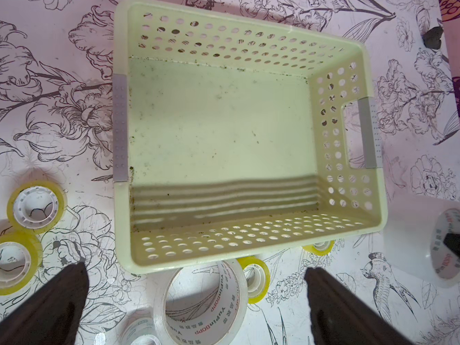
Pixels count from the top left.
[request] Is 100 mm more than the distance from the fingertips to the small yellow tape roll at column 8, row 261?
[reply] Nope.
